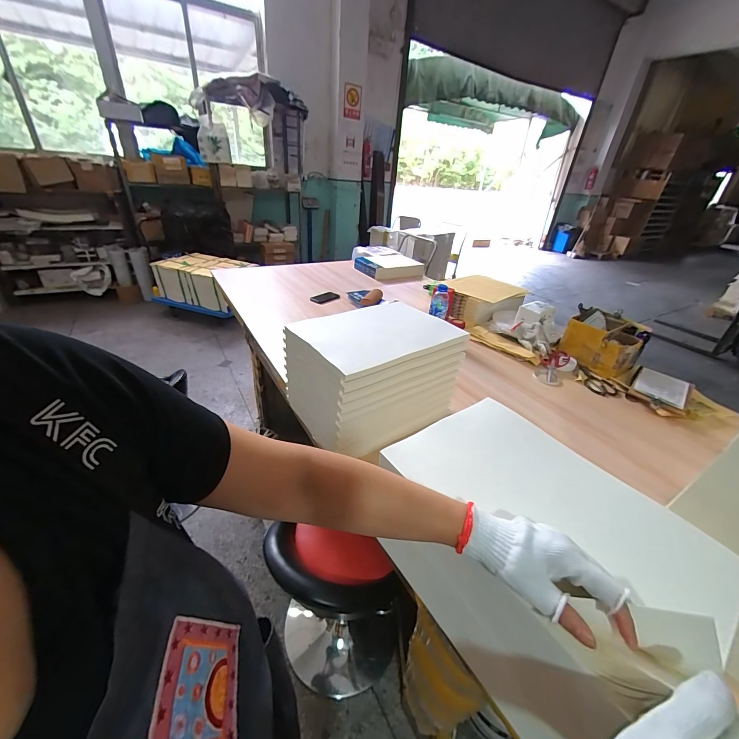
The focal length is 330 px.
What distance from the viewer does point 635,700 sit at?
10.23 inches

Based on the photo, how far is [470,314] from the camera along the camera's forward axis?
1.417 meters

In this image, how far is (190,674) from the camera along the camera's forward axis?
227 mm

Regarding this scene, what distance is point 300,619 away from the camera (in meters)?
1.317

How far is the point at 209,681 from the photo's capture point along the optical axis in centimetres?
23.8

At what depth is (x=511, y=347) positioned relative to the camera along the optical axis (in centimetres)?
124.7

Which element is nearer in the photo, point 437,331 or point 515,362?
point 437,331

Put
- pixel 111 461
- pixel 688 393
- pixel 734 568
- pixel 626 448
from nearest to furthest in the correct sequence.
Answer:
pixel 111 461, pixel 734 568, pixel 626 448, pixel 688 393

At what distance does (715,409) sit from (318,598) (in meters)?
1.228

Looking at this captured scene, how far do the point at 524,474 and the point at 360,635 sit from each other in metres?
0.932

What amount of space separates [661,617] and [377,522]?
254 mm

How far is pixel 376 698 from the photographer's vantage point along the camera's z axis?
0.999m

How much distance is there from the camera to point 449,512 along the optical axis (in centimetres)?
35.6

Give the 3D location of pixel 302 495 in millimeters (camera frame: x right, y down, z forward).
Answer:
(-71, 133, 346)

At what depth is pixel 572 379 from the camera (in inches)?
43.80

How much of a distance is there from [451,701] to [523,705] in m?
0.376

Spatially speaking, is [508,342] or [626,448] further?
[508,342]

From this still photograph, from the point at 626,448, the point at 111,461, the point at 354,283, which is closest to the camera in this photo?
the point at 111,461

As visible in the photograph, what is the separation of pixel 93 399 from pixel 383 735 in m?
1.281

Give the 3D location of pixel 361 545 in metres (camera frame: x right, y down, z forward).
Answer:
(-0.020, 0.449, 0.837)

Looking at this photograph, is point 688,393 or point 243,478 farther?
point 688,393

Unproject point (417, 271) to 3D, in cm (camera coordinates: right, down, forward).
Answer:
(30.2, -61.2, 203.5)

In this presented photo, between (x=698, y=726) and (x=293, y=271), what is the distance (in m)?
1.968
